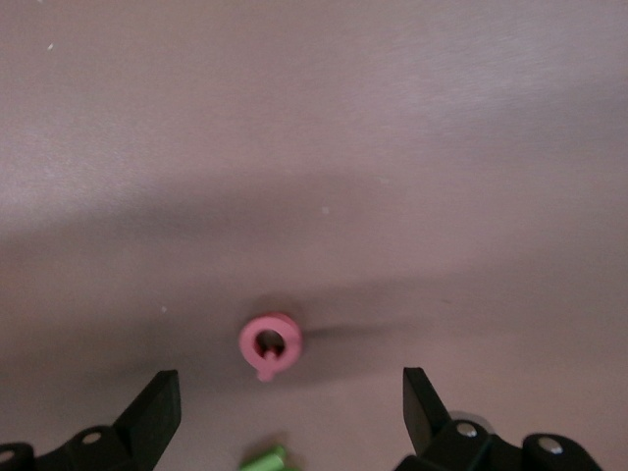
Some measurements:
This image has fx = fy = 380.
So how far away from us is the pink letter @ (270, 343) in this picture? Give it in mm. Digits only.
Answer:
212
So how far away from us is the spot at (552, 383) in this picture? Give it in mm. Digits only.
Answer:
212
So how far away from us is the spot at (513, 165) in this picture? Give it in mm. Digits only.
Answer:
186
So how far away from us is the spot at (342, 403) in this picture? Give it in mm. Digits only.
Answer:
219
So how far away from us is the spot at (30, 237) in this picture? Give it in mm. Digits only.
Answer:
203
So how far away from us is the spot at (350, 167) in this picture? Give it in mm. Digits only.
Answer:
189
